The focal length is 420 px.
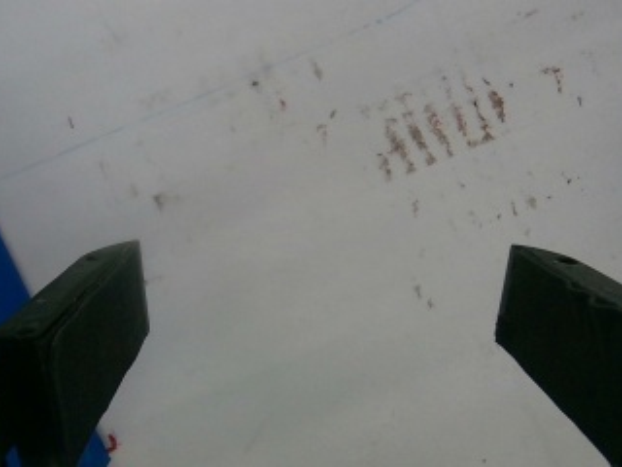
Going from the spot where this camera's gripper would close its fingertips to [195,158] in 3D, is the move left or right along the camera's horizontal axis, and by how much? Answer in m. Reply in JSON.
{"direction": "left", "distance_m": 0.060}

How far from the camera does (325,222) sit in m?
0.222

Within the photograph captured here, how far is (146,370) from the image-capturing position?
8.65 inches

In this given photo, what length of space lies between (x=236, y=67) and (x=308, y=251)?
0.100 metres

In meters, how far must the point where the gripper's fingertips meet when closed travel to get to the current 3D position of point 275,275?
0.111

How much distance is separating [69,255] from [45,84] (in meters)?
0.086

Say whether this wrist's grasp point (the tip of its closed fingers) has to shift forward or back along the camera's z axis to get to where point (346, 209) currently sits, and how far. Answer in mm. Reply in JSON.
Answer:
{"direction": "forward", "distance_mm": 109}

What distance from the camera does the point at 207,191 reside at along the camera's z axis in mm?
213

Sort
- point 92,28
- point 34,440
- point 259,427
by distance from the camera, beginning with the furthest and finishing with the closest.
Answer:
point 259,427 > point 92,28 > point 34,440

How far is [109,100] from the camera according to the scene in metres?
0.203

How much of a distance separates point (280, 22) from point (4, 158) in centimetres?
15.5

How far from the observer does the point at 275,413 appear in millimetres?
230

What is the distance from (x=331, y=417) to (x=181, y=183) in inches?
5.92

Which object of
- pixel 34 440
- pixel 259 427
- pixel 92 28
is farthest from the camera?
pixel 259 427

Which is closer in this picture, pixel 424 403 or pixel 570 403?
pixel 570 403

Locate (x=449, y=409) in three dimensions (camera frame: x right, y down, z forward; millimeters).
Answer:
(77, 99, 242)

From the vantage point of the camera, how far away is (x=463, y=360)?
23.9cm

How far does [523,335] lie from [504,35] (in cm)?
18.8

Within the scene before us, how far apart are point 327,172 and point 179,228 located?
82mm

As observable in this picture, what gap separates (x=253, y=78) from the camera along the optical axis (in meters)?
0.210

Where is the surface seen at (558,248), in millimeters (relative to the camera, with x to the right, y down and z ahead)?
(133, 8, 238)

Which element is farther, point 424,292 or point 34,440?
point 424,292

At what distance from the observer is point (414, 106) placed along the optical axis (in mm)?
221

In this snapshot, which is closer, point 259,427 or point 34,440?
point 34,440

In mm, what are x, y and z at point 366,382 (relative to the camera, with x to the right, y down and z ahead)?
(30, 82, 234)

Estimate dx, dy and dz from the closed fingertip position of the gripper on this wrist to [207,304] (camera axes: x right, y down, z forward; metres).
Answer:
(-0.056, 0.030, 0.106)

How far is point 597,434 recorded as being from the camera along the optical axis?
73 millimetres
